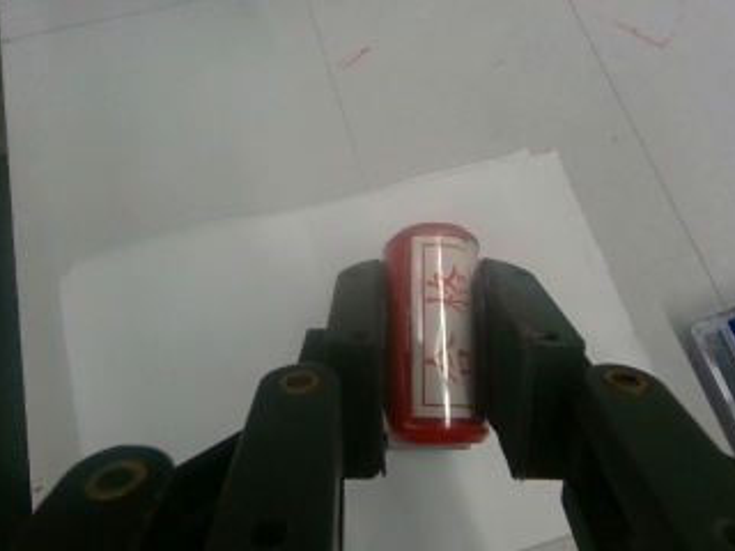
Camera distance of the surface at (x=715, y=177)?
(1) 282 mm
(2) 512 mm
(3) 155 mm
(3) 155 mm
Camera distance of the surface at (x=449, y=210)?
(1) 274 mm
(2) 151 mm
(2) 151 mm
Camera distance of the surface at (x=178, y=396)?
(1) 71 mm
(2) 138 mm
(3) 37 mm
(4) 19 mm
(2) 138 mm
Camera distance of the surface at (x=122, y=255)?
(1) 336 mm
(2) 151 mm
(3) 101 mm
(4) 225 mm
(2) 151 mm
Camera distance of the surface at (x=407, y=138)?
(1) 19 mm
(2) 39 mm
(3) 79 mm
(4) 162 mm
(4) 162 mm
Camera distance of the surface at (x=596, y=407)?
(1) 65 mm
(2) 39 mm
(1) 65 mm
